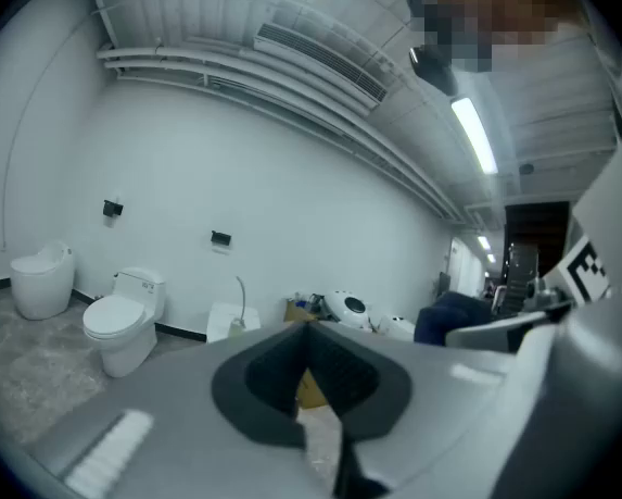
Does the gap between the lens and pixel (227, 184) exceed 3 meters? no
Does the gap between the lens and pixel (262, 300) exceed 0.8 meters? yes
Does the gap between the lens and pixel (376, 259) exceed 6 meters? no
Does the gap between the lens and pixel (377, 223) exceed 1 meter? yes
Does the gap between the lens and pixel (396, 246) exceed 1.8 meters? yes
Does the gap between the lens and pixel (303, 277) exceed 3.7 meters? no
